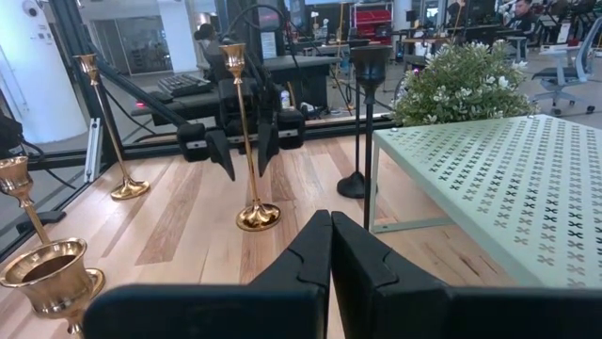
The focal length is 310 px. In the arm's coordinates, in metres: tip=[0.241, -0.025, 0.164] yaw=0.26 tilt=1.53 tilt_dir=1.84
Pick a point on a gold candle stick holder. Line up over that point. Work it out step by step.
Gold candle stick holder: pixel (15, 178)
Going straight down, the gripper lands: below the image
Error right in the image ≈ -0.273 m
Error up in the image ≈ 0.156 m
Image right, in the arm's axes = (cos(yaw), sin(yaw)) = (cos(0.26), sin(0.26)) = (0.966, 0.257)
Image up, in the arm's axes = (-sin(yaw), cos(yaw)) = (-0.257, 0.966)
Move = error right × image right + error up × image up = -0.273 × (0.966, 0.257) + 0.156 × (-0.257, 0.966) = (-0.304, 0.081) m
Target = tip + move = (0.241, -0.025) + (-0.304, 0.081) = (-0.063, 0.056) m
Distance to move = √((-0.304)² + 0.081²) = 0.315 m
Lined up before moving (within 0.02 m)? 0.315 ≥ 0.02, so no
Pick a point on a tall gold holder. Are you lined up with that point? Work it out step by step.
Tall gold holder: pixel (258, 217)
Going straight down, the gripper lands: below the image
Error right in the image ≈ -0.084 m
Error up in the image ≈ 0.284 m
Image right, in the arm's axes = (cos(yaw), sin(yaw)) = (cos(0.26), sin(0.26)) = (0.966, 0.257)
Image up, in the arm's axes = (-sin(yaw), cos(yaw)) = (-0.257, 0.966)
Move = error right × image right + error up × image up = -0.084 × (0.966, 0.257) + 0.284 × (-0.257, 0.966) = (-0.154, 0.253) m
Target = tip + move = (0.241, -0.025) + (-0.154, 0.253) = (0.087, 0.228) m
Distance to move = √((-0.154)² + 0.253²) = 0.296 m
Lined up (within 0.02 m)? 0.296 ≥ 0.02, so no
